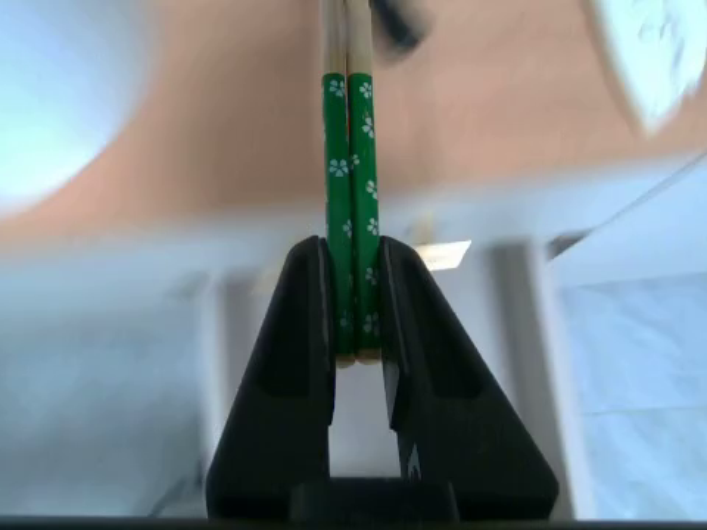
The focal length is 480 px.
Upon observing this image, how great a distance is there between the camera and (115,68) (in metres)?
0.257

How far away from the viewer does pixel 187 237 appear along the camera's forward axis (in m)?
0.237

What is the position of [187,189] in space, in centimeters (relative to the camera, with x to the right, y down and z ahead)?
(-8.5, -3.9, 24.1)

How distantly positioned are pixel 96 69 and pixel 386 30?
15.9 cm

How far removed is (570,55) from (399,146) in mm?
90

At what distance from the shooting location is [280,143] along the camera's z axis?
9.49 inches

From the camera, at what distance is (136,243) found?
238 mm

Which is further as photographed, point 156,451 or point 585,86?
point 156,451

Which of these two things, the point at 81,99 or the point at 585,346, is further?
the point at 585,346

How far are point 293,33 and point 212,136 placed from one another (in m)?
0.072

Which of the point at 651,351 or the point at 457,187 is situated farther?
the point at 651,351

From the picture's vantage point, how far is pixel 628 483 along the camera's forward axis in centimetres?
91.2

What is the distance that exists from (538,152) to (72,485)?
116.3 centimetres

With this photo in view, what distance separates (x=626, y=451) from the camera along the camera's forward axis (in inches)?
35.79

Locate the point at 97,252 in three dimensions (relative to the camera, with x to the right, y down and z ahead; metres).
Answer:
(-0.133, -0.007, 0.240)

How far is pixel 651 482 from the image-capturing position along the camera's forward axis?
90.6 cm

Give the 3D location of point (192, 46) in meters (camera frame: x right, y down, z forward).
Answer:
(-0.091, -0.123, 0.262)

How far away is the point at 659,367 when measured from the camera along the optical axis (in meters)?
0.910

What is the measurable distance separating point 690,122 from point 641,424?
0.855 metres

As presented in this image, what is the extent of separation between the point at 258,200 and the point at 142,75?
0.106m

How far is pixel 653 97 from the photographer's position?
22.5cm
